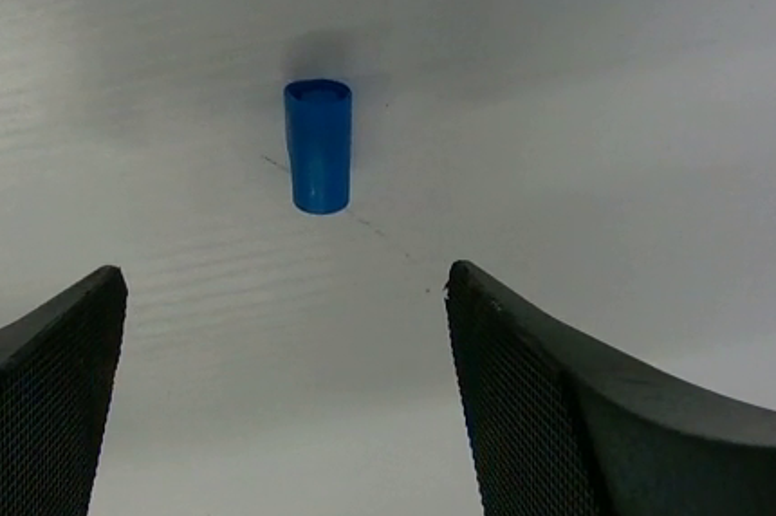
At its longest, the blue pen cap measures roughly 3cm.
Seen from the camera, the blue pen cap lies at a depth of 16cm.
